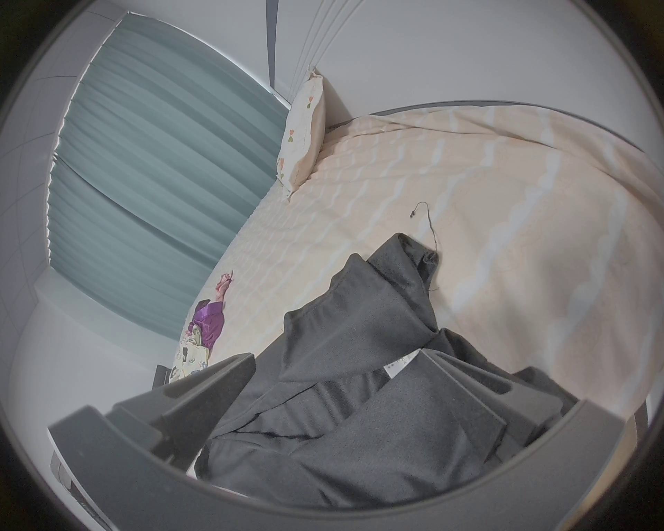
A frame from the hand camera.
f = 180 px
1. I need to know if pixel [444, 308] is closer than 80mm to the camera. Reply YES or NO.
NO
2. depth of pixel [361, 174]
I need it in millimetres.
Pixel [361, 174] sits 332mm from the camera.
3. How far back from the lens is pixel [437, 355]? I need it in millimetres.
In camera coordinates, pixel [437, 355] has a depth of 74mm.
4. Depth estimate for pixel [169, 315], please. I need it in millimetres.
The distance between the lens and pixel [169, 315] is 1744mm.
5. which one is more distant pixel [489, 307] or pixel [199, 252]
Of pixel [489, 307] and pixel [199, 252], the one sitting further away is pixel [199, 252].
